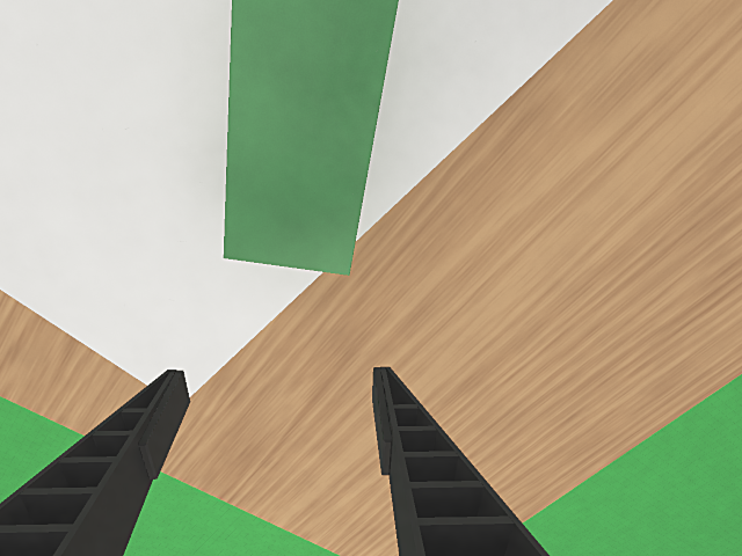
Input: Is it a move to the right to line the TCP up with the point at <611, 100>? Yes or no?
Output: Yes.
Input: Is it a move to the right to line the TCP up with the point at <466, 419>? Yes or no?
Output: Yes.
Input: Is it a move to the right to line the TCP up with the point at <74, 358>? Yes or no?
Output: No.
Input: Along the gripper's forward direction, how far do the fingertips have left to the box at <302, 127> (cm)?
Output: 18.7
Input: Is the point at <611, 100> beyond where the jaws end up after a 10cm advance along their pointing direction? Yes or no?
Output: Yes.
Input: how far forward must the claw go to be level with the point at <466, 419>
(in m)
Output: 0.247
